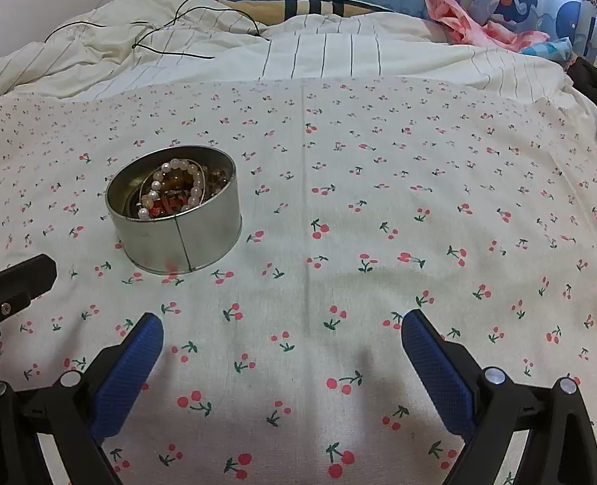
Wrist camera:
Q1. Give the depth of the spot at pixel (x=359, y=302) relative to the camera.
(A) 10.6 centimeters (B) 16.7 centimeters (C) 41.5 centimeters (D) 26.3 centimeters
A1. B

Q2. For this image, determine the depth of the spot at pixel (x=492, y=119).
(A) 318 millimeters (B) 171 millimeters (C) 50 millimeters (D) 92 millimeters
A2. A

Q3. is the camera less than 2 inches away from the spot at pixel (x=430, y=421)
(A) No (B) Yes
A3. A

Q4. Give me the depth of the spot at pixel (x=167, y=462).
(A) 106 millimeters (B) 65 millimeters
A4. A

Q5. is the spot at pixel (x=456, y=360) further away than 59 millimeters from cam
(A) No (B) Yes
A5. B

